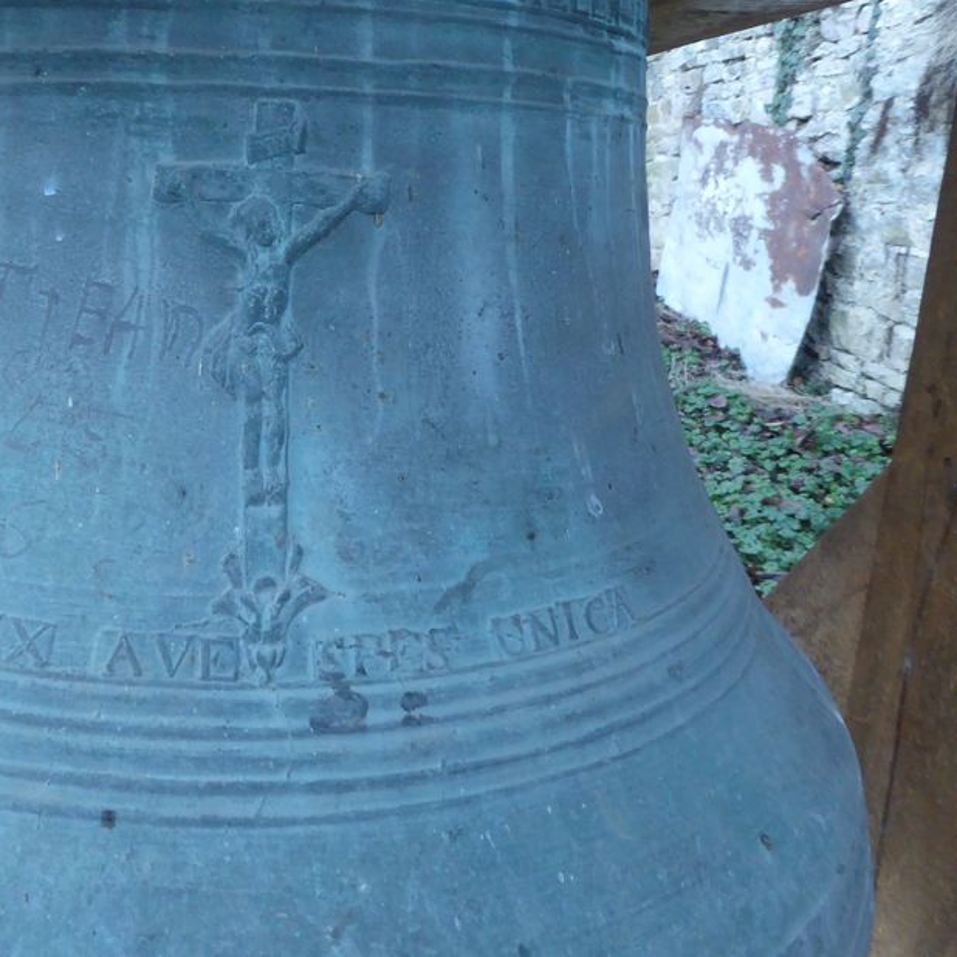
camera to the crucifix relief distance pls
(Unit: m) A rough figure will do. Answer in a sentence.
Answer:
I'd say 1.3 m.
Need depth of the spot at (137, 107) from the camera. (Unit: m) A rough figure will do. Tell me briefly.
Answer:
1.3 m.
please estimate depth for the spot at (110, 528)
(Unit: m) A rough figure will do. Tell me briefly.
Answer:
Around 1.3 m.
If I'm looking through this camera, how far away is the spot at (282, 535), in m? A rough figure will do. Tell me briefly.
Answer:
1.3 m, roughly.
